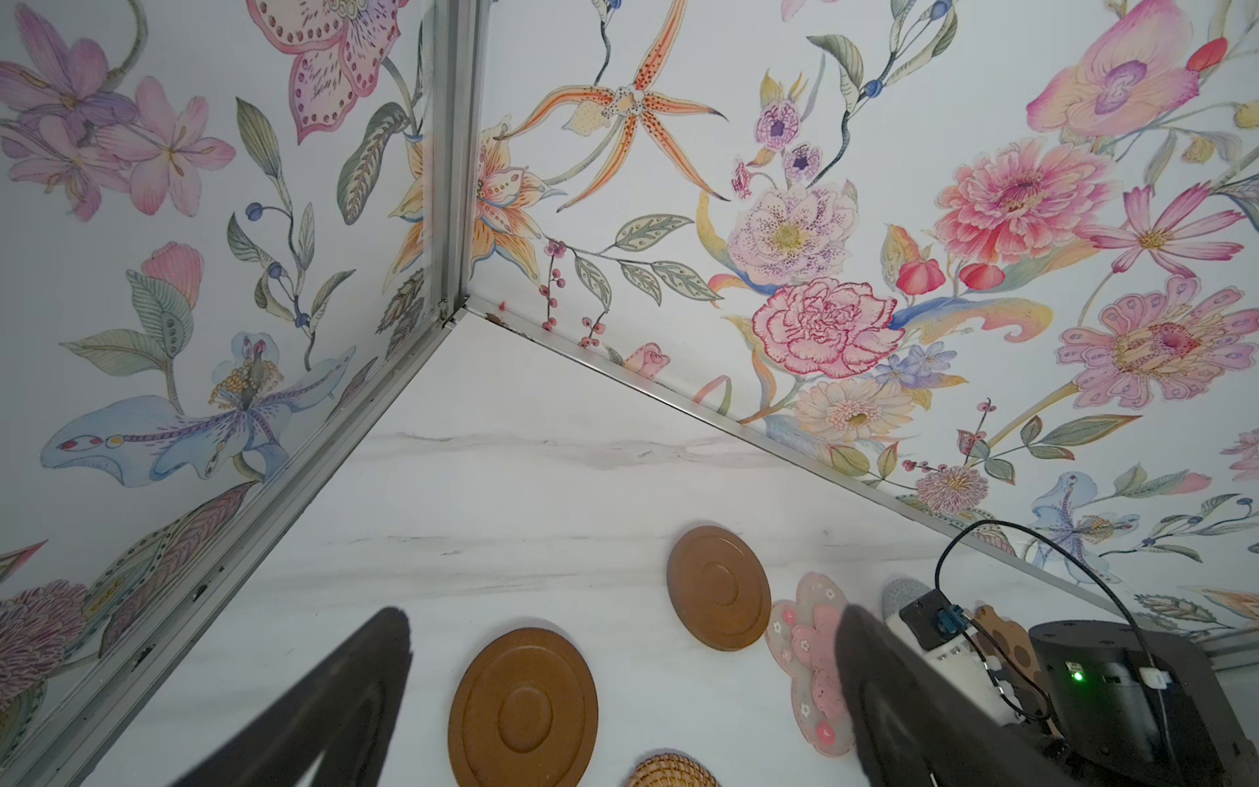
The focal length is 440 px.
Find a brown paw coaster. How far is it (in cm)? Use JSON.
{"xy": [526, 706], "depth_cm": 33.2}
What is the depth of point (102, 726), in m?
0.284
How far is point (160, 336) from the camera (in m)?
0.268
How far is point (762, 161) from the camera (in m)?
0.420
